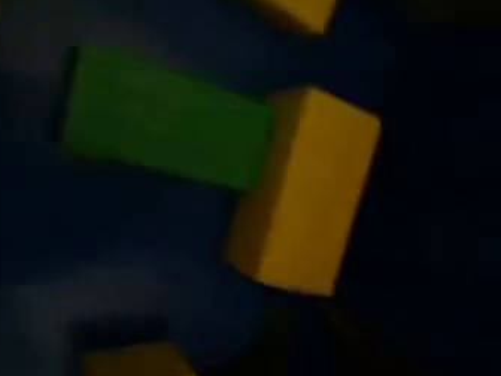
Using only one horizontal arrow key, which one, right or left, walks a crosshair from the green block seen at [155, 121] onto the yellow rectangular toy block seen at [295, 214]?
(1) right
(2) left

1

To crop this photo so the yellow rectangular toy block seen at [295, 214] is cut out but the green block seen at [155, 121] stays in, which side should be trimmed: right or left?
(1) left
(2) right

2

